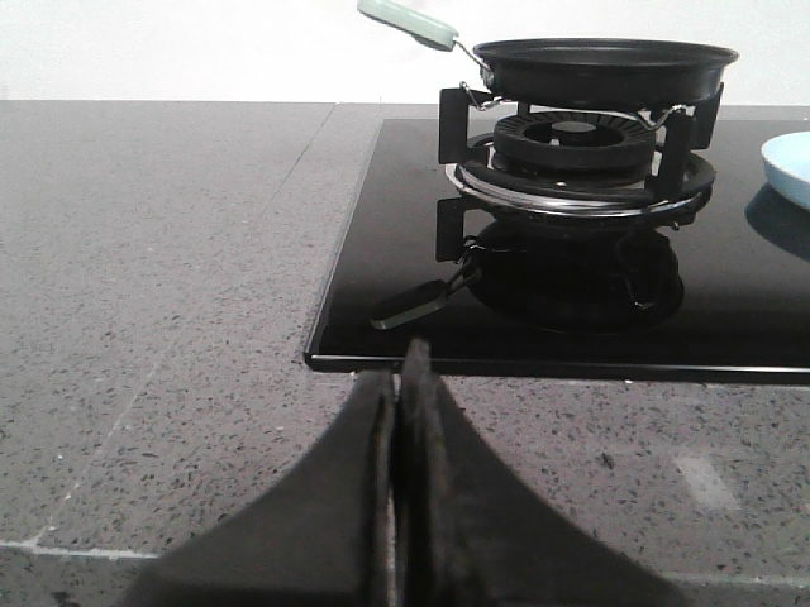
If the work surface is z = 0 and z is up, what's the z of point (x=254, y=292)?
It's 0.0 cm up.
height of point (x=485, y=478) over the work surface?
Its height is 8.7 cm.
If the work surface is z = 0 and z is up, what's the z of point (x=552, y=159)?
It's 3.1 cm up.
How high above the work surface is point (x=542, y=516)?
It's 9.0 cm up.
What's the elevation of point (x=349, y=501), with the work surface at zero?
Its height is 9.1 cm.
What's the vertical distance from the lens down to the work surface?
The camera is at 14.6 cm.
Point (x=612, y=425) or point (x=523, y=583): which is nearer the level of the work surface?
Point (x=612, y=425) is lower.
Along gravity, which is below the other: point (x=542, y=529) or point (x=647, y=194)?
It's point (x=647, y=194).
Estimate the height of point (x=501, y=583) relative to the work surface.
It's 9.6 cm up.
